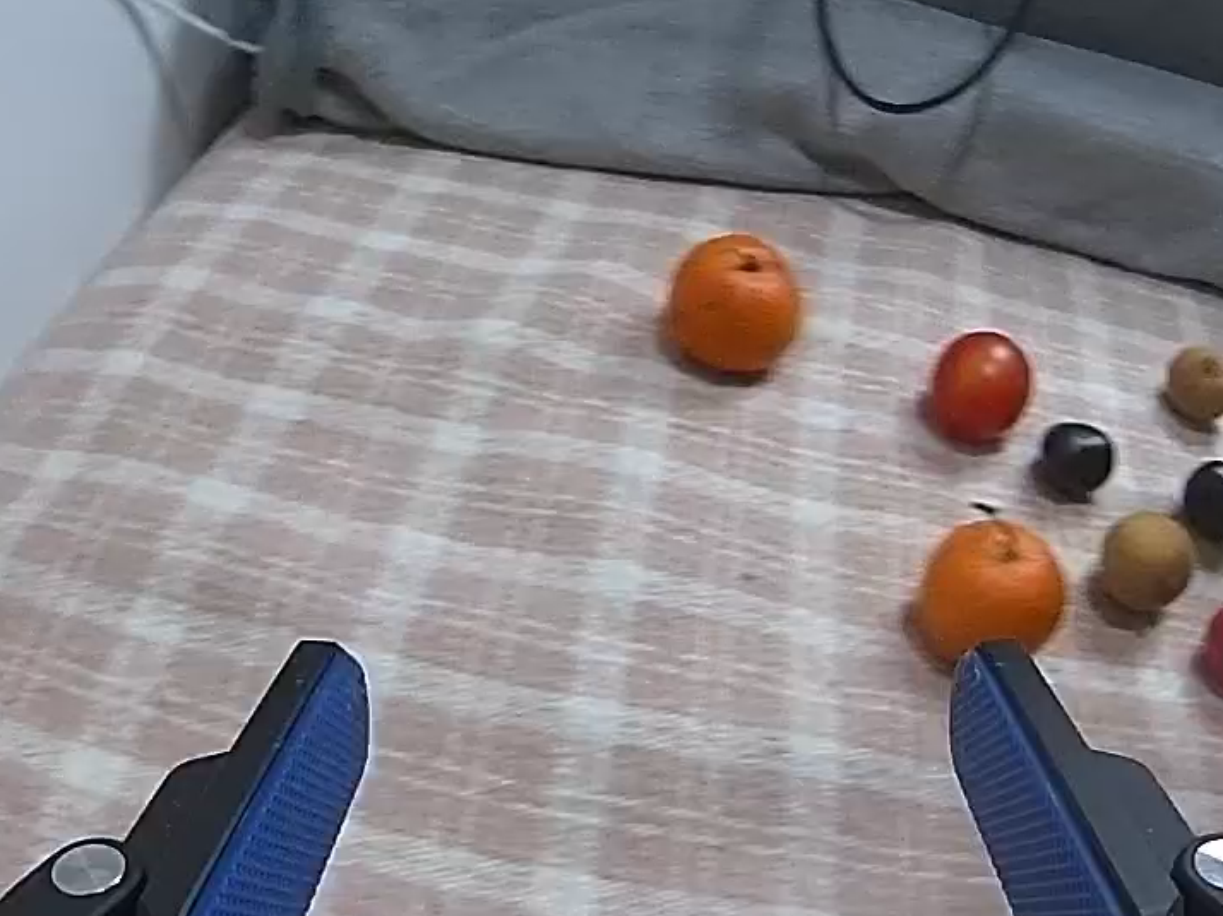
Operator: How wide does the small orange at (x=732, y=315) measure? Give it in millimetres. Answer in JSON.
Robot: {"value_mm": 39}
Operator: Distance between the small orange at (x=732, y=315) and the small red fruit at (x=980, y=392) please
Give it in millimetres. Answer in JSON.
Robot: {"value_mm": 75}
